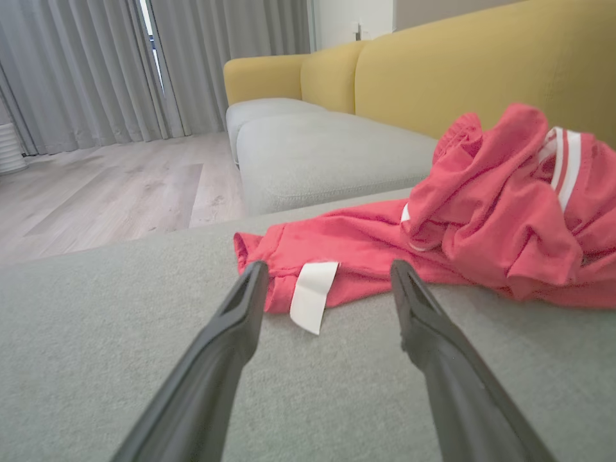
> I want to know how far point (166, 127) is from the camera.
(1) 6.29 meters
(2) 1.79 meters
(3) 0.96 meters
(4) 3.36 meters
(4)
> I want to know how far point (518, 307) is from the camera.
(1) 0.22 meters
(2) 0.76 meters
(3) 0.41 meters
(1)
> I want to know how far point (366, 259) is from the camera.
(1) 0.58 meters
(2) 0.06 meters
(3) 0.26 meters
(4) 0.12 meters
(3)
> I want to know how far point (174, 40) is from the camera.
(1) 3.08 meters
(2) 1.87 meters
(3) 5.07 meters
(1)
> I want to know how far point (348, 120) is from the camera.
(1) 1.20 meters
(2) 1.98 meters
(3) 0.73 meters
(1)
